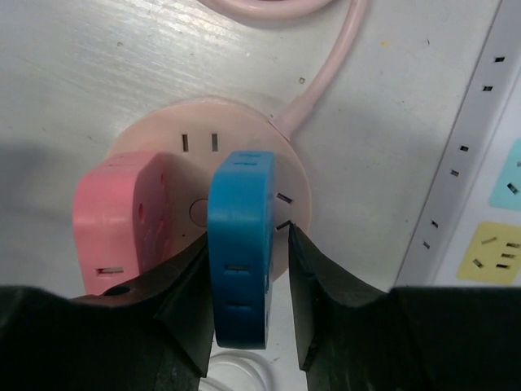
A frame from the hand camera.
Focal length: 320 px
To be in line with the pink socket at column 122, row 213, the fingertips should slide 1.3 inches left.
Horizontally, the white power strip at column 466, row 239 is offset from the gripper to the right.
